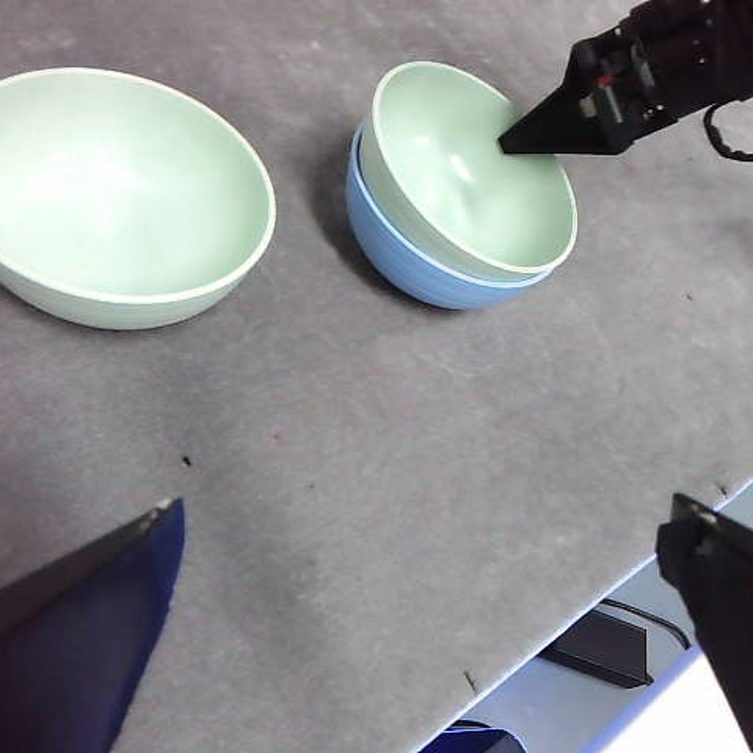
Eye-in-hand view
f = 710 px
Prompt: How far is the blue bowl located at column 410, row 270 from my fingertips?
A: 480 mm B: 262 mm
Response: B

